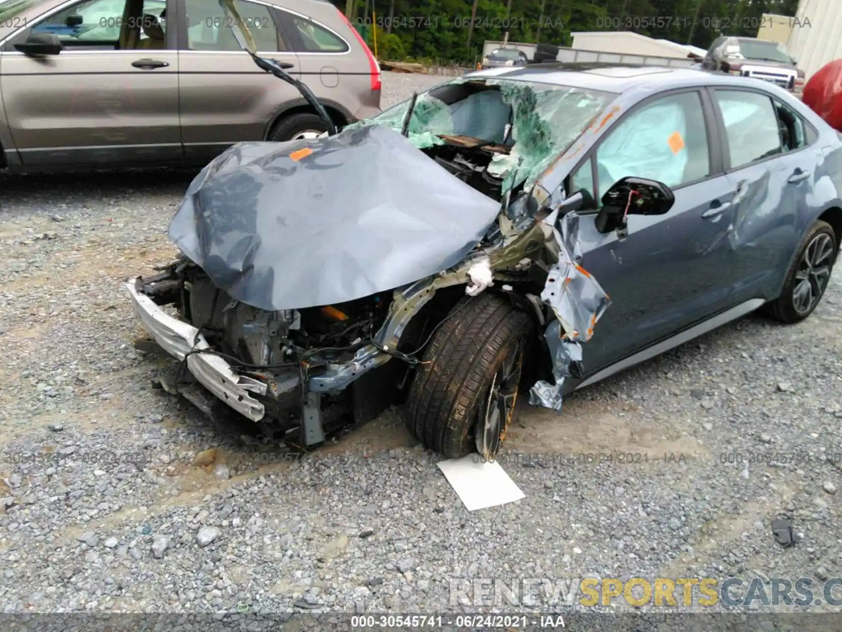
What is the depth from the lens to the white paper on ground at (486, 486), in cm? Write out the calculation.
Opposite edges: (437, 464), (525, 496)
True span parallel to the image plane ≈ 38.4 cm
Span in the image = √((525 - 437)² + (496 - 464)²) = 94 px
Focal length ≈ 700 px
Distance from the camera = focal length × true span / span in the image = 700 × 38.4 / 94 = 286.0 cm
